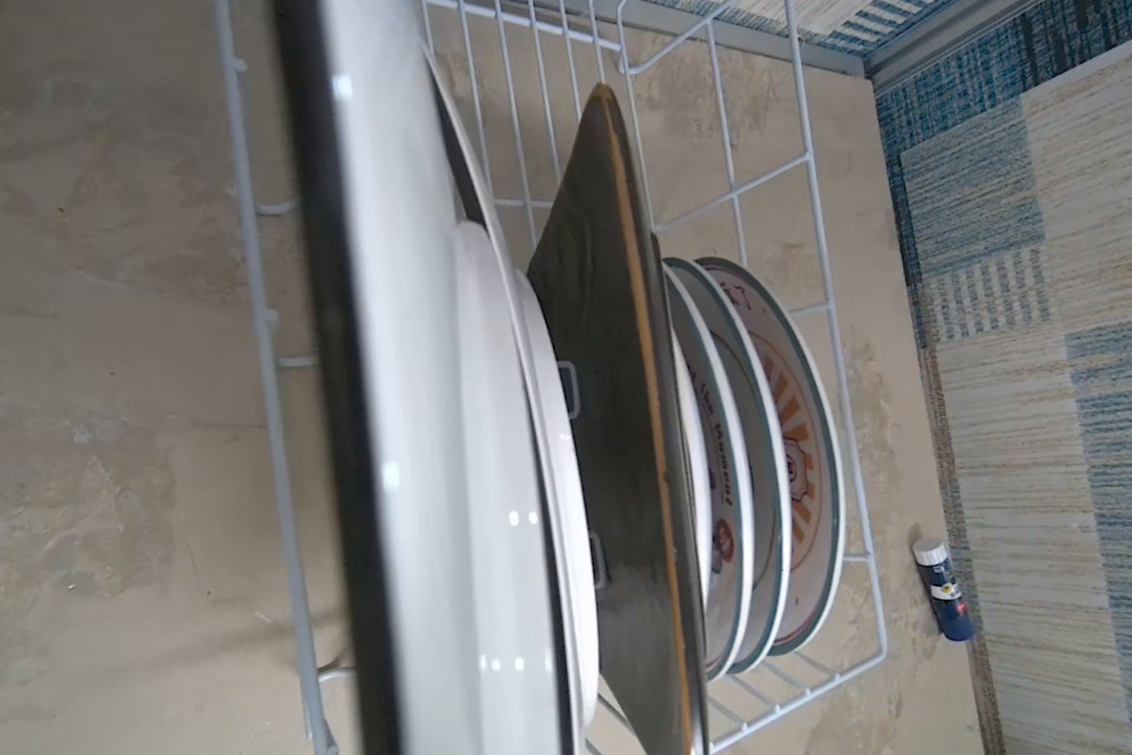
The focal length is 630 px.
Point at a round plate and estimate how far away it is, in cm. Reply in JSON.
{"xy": [797, 394], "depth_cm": 25.0}
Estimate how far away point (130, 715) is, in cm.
28.1
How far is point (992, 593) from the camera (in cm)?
66.7
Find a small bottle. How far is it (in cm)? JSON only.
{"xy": [928, 551], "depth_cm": 58.6}
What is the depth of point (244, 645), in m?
0.31
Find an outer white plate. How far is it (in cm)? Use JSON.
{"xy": [728, 469], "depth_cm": 22.4}
